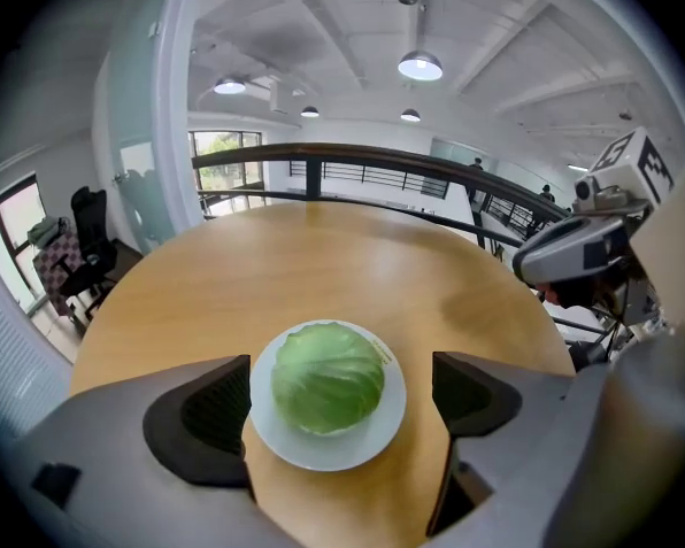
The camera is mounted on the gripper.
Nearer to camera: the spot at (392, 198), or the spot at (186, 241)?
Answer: The spot at (186, 241) is closer.
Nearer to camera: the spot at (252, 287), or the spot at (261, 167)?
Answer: The spot at (252, 287) is closer.
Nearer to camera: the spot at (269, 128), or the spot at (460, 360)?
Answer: The spot at (460, 360) is closer.
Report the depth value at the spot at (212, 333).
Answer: The depth is 18.6 cm.
